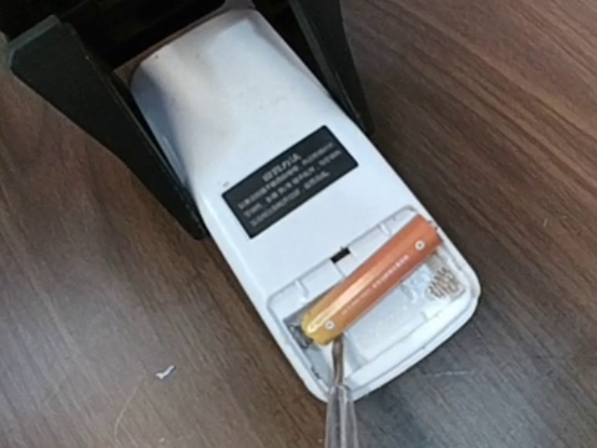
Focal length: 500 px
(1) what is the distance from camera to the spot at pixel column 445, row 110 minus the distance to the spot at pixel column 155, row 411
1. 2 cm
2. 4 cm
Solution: 2
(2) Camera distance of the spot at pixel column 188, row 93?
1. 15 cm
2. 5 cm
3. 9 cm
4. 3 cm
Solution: 1
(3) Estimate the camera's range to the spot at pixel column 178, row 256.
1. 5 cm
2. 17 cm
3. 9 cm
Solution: 2
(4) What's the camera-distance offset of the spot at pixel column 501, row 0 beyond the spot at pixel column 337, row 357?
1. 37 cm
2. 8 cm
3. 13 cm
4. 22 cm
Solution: 2
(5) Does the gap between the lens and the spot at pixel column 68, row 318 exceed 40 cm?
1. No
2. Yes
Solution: 1
